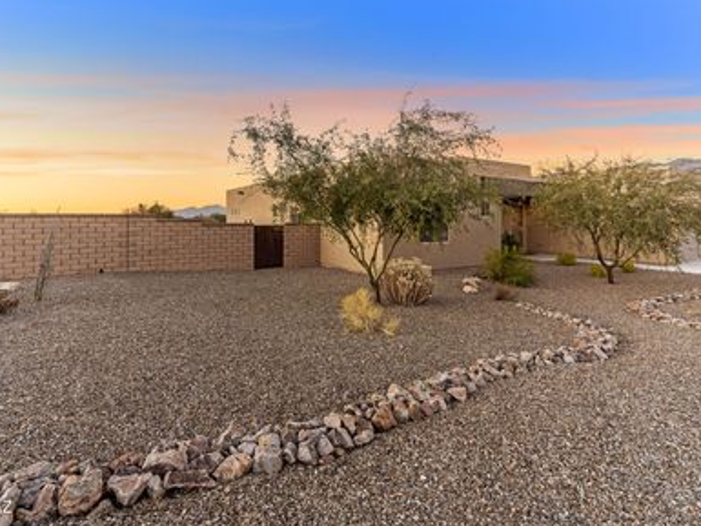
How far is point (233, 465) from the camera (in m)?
2.70
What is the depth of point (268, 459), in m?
2.78
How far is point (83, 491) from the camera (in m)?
2.38
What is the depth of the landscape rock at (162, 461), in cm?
267.0
